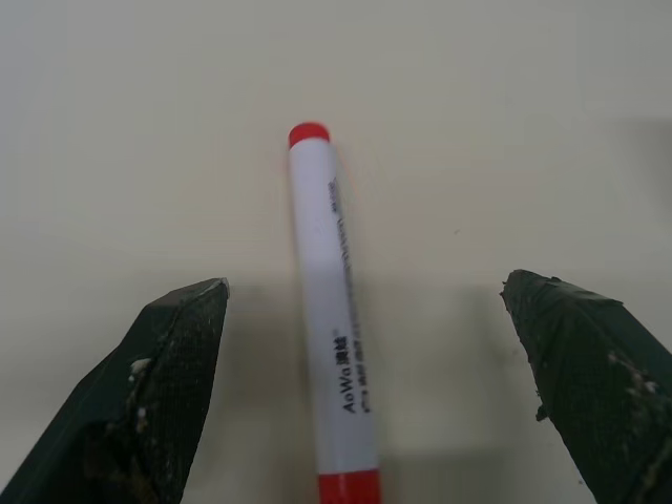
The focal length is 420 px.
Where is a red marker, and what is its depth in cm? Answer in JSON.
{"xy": [334, 327], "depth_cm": 10.6}
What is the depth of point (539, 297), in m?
0.088
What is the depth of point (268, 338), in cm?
11.4
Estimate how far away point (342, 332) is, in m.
0.106
